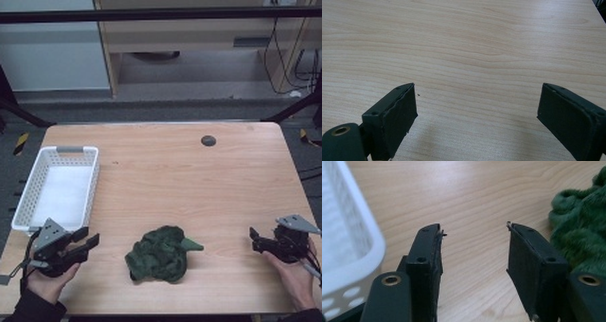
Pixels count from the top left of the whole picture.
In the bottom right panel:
does point (560, 164) sit closer to the lens than point (399, 243) does
[1] Yes
[2] No
[2] No
Is point (379, 234) nearer the camera than point (423, 255), or is it the reverse?
[1] point (379, 234)
[2] point (423, 255)
[2] point (423, 255)
Compute the norm of the vector from point (399, 243) to point (379, 234).
[1] 3.6 inches
[2] 20.2 inches
[3] 6.4 inches
[4] 11.4 inches
[1] 3.6 inches
